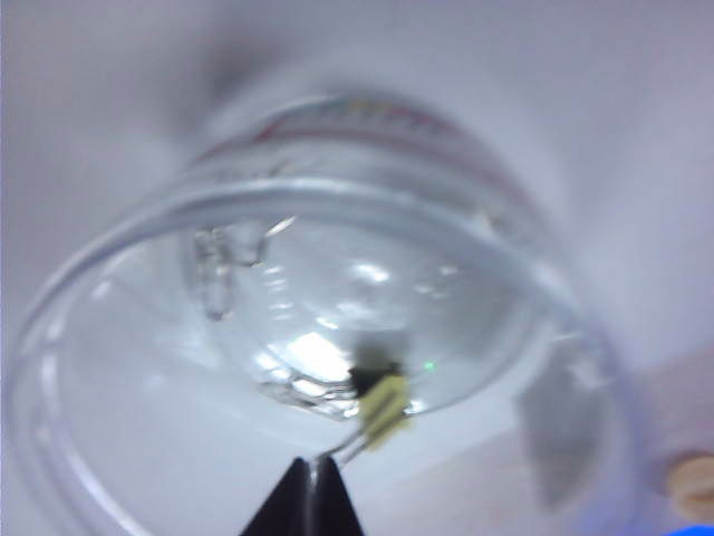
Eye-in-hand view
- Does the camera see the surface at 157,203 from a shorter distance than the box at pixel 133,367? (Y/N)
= Y
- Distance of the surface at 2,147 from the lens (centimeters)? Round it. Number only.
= 13
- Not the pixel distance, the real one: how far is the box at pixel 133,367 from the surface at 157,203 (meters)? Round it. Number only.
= 0.07
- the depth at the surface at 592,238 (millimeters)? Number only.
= 122
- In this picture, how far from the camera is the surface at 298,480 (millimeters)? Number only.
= 88
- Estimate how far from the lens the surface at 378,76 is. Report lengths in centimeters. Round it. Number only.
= 11
